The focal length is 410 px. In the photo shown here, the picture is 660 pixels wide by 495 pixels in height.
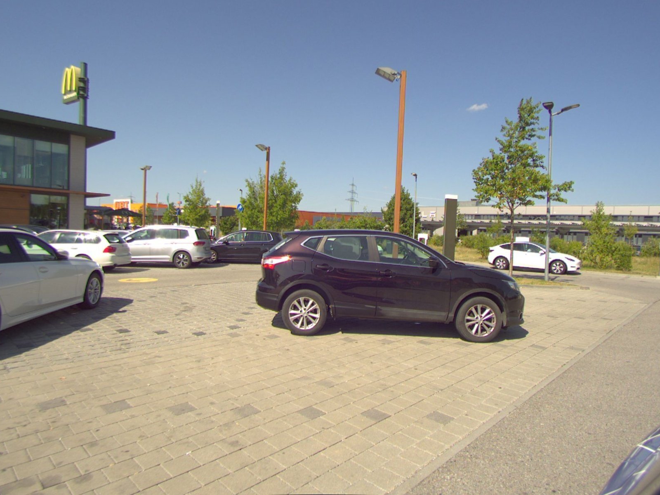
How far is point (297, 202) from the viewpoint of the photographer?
23135mm

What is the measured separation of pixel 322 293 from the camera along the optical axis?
6170 mm

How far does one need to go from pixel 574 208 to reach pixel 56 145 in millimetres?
83822

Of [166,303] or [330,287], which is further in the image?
[166,303]

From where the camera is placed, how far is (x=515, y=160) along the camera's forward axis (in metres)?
15.2

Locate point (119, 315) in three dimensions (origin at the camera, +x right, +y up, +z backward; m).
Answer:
(-3.59, -1.12, -6.93)

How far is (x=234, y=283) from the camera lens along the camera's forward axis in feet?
38.1

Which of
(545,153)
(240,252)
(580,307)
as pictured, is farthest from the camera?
(240,252)

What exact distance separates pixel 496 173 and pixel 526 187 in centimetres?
119

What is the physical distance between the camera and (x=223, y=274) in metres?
13.8

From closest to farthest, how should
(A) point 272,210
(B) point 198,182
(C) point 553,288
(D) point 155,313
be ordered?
1. (D) point 155,313
2. (C) point 553,288
3. (A) point 272,210
4. (B) point 198,182

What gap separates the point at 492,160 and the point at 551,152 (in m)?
1.99

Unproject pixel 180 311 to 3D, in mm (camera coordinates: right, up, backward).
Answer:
(-2715, -1116, -7398)

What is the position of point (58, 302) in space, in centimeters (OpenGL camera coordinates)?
(-424, -82, -631)

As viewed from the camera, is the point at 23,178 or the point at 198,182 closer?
the point at 198,182

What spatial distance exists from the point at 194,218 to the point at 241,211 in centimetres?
750

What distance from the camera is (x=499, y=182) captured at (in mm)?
14094

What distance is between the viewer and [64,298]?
6.46 m

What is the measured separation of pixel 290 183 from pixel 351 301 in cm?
1739

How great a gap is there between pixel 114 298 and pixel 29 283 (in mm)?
3034

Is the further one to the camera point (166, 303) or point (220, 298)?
point (220, 298)

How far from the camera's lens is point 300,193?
2320cm

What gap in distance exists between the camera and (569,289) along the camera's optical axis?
43.3 feet
